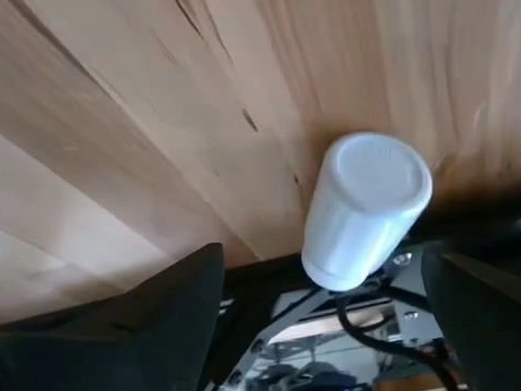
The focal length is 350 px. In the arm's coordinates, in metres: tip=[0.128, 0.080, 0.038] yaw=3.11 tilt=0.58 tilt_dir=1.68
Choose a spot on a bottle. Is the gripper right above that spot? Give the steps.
Bottle: pixel (364, 212)
Spot straight below the gripper: (314, 160)
Offset right in the picture ~ 0.015 m
Offset up in the picture ~ -0.005 m
Picture right, in the arm's axes = (cos(yaw), sin(yaw)) = (cos(3.11), sin(3.11)) = (-1.000, 0.032)
Picture up, in the arm's axes = (-sin(yaw), cos(yaw)) = (-0.032, -1.000)
Move = offset right * picture right + offset up * picture up = 0.015 * (-1.000, 0.032) + (-0.005) * (-0.032, -1.000) = (-0.015, 0.005) m
New position = tip + move = (0.128, 0.080) + (-0.015, 0.005) = (0.113, 0.085) m
Distance to move = sqrt((-0.015)**2 + 0.005**2) = 0.016 m
Lined up (within 0.02 m)? 0.016 < 0.02, so yes
